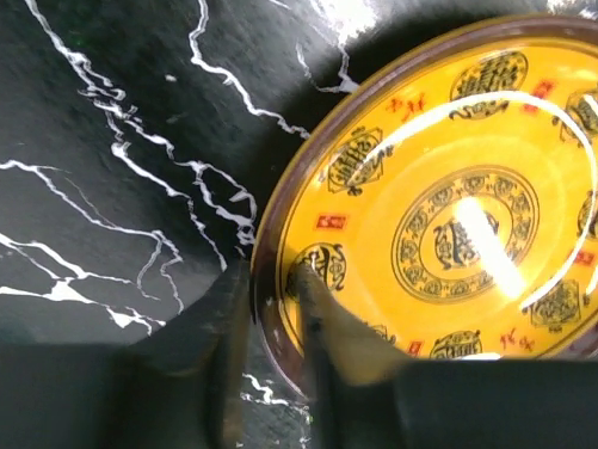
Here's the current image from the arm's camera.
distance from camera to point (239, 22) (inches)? The distance between the camera and point (239, 22) comes out to 4.6 in.
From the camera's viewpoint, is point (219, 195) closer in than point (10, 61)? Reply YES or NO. NO
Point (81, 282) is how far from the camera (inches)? Relative to the camera, point (81, 282) sits at a depth of 5.6 in.
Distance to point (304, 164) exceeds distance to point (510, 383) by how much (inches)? Seen from the camera, point (304, 164) lies further off than point (510, 383) by about 3.7 in.
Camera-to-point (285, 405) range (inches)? The range from the camera to point (285, 405) is 7.5 in.
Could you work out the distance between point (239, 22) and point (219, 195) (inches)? The actual distance between point (239, 22) and point (219, 195) is close to 1.9 in.
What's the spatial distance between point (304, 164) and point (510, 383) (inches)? The actual distance between point (304, 164) and point (510, 383) is close to 3.9 in.
